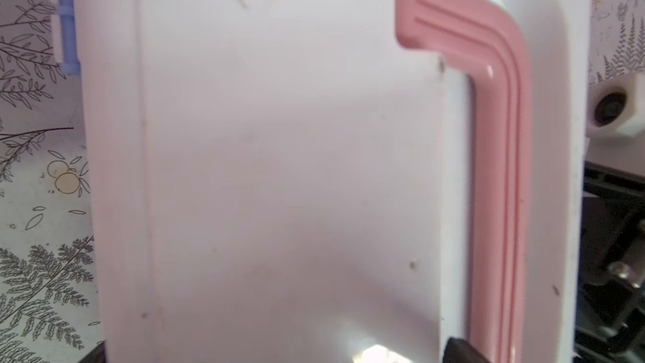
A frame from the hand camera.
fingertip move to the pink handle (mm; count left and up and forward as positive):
(-41, 81, 25)
